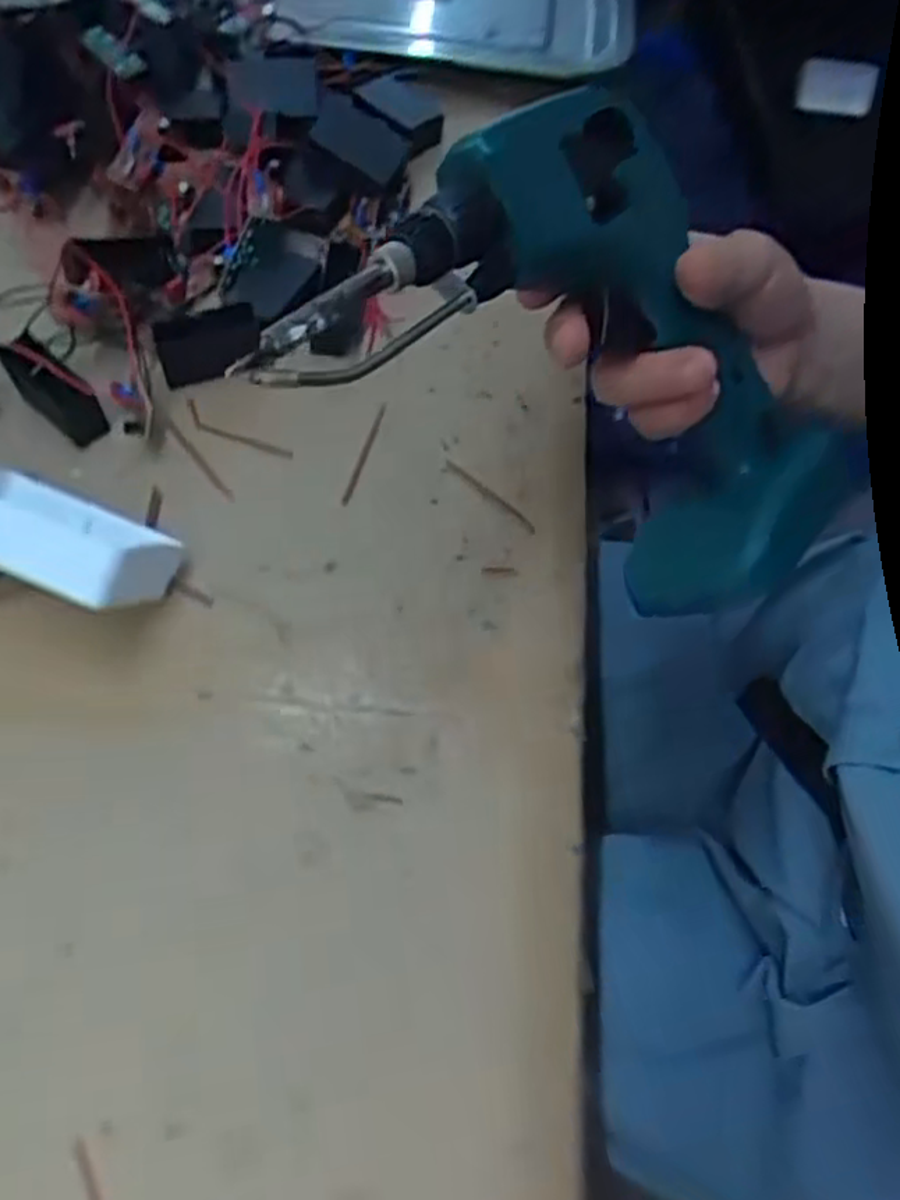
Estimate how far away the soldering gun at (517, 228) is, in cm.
30.5
